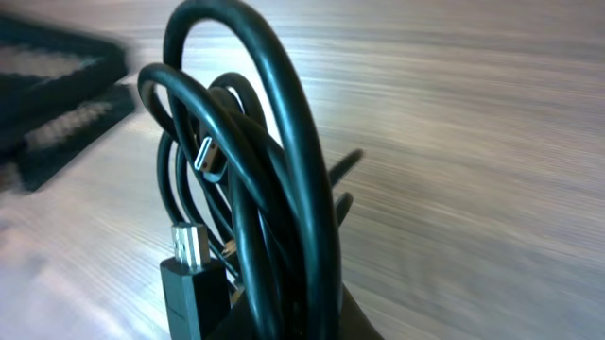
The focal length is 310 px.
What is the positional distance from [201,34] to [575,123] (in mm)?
392

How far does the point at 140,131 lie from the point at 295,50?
0.786 feet

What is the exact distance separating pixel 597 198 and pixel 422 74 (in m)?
0.163

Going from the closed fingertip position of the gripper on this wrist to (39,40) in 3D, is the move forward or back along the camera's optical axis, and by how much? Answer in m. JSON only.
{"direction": "forward", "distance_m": 0.025}

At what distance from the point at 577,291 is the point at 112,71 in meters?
0.329

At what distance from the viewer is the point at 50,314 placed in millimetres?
461

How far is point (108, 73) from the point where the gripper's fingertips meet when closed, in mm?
119

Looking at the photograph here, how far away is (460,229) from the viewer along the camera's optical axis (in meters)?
0.257

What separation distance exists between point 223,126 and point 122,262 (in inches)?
16.70

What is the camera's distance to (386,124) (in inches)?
11.32

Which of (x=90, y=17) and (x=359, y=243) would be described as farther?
(x=90, y=17)

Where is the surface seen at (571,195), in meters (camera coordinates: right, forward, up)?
(0.206, 0.230, -0.020)

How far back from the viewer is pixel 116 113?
16.8 cm

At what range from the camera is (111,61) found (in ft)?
0.436

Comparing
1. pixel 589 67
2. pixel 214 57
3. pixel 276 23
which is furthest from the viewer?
pixel 214 57

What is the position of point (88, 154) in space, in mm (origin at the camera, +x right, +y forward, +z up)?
(-315, 453, 22)

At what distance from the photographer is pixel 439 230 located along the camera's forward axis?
10.37 inches

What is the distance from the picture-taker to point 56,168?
0.512 ft

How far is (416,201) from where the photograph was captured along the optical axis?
0.272 meters

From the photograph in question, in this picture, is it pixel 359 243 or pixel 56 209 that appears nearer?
pixel 359 243

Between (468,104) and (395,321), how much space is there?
0.201m

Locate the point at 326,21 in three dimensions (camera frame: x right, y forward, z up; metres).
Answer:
(0.028, 0.320, 0.155)

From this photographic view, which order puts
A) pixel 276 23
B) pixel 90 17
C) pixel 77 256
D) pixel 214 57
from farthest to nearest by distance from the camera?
1. pixel 90 17
2. pixel 77 256
3. pixel 214 57
4. pixel 276 23

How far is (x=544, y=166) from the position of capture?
238mm

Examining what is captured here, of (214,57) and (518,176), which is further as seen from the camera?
(214,57)

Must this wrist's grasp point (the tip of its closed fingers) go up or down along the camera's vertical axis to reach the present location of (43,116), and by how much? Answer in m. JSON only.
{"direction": "up", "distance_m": 0.055}

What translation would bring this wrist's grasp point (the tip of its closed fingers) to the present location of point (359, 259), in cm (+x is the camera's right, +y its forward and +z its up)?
(5.7, 19.3, -5.0)
